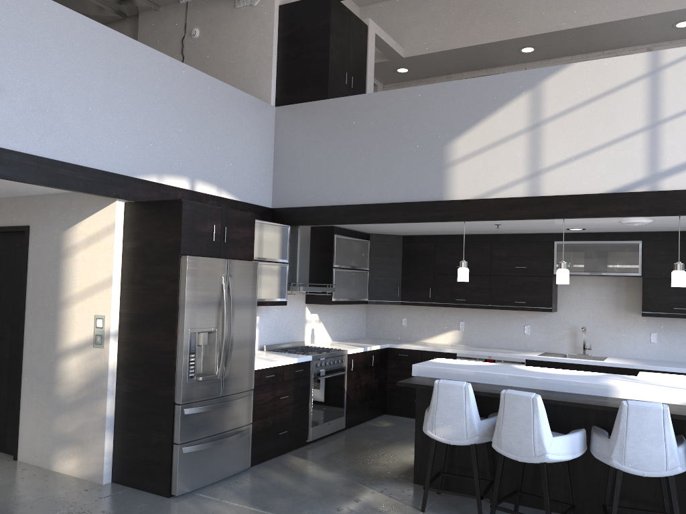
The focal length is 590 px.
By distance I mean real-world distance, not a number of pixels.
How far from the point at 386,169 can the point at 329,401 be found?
8.04 feet

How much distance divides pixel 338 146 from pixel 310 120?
46 cm

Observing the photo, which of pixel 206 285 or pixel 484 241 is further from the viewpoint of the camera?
pixel 484 241

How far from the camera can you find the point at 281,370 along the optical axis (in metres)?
5.44

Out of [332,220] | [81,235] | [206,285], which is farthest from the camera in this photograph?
[332,220]

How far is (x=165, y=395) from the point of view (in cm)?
438

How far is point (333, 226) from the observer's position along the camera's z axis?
685cm

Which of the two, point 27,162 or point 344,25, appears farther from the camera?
point 344,25

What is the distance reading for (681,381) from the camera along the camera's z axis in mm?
4424

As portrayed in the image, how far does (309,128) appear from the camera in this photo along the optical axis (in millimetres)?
6179

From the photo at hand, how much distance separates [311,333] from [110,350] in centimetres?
291

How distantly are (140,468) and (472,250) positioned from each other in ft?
14.9

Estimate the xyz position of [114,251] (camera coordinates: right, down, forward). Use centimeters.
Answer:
(-177, -12, 462)

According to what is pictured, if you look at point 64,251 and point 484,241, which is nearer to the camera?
point 64,251

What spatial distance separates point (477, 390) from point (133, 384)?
2.58 metres

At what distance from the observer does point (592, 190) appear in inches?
189

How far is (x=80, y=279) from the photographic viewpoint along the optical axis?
4.79 metres

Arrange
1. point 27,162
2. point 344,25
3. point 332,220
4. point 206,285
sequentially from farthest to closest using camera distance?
point 344,25
point 332,220
point 206,285
point 27,162

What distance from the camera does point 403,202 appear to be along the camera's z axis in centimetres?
558

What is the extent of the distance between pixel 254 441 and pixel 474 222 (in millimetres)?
3043

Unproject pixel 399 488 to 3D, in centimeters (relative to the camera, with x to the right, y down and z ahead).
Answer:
(45, 176, 468)

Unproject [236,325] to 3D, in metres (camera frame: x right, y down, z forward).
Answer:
(-0.86, 0.48, 4.83)

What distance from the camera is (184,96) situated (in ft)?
17.2
